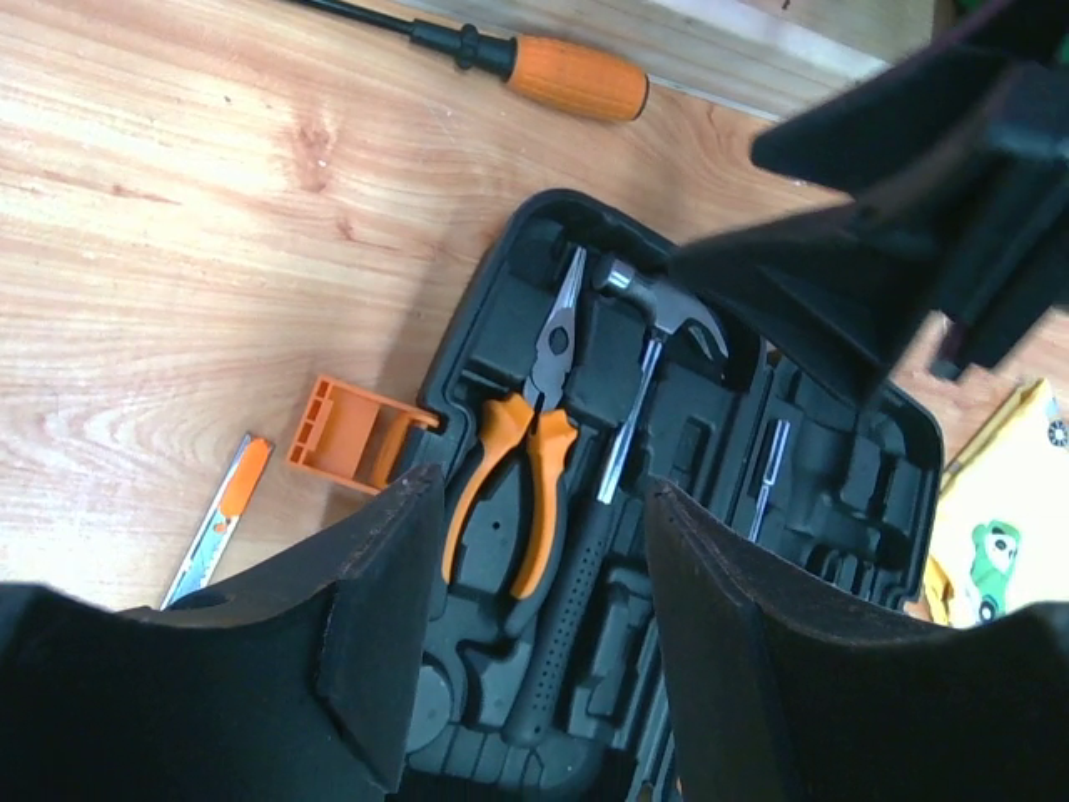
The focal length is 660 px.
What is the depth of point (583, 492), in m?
0.285
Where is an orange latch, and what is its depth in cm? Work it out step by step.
Location: (354, 430)
Endpoints: (302, 416), (399, 454)
Size in the image = sqrt((399 - 302)^2 + (454 - 416)^2) = 104 px
Actual size ≈ 3.9 cm
Depth = focal length * actual size / size in the image = 660 * 3.9 / 104 = 24.8 cm
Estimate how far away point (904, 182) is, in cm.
14.6
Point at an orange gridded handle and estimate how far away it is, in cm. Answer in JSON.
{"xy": [577, 79], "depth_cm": 27.6}
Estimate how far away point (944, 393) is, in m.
0.429
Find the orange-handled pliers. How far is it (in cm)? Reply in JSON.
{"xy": [531, 413], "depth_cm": 26.4}
